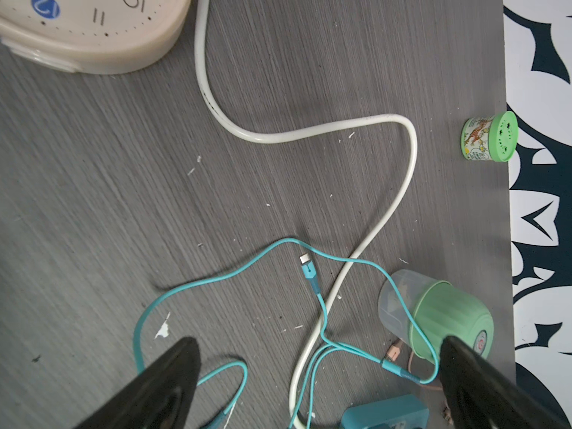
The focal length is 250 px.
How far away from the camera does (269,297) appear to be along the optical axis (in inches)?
9.78

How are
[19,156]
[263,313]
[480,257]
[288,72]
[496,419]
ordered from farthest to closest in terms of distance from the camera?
1. [480,257]
2. [263,313]
3. [288,72]
4. [19,156]
5. [496,419]

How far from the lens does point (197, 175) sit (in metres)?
0.20

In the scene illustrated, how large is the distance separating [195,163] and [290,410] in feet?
0.83

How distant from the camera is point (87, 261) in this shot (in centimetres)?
18.4

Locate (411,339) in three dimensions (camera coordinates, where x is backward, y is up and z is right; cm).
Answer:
(-26.6, -13.0, 14.0)

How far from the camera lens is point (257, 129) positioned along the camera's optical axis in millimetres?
219

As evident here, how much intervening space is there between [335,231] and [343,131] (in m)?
0.10

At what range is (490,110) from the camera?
0.39 m

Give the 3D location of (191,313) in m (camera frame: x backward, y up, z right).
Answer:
(-0.218, -0.076, -0.076)

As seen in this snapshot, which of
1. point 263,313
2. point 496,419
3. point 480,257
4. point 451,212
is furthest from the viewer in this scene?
point 480,257

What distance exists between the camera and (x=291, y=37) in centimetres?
21.9

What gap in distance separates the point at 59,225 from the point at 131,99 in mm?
87

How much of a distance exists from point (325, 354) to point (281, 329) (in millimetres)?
70

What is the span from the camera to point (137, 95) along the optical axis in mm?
181

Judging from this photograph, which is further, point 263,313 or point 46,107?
point 263,313

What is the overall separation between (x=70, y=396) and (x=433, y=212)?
41.7 cm

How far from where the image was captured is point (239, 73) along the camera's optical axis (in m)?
0.21

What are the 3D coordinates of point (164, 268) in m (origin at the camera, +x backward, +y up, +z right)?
(-0.204, -0.039, -0.091)

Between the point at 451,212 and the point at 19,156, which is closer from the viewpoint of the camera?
the point at 19,156

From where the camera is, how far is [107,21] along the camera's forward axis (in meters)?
0.15

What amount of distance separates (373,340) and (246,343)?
0.18m

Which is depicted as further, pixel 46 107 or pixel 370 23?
pixel 370 23
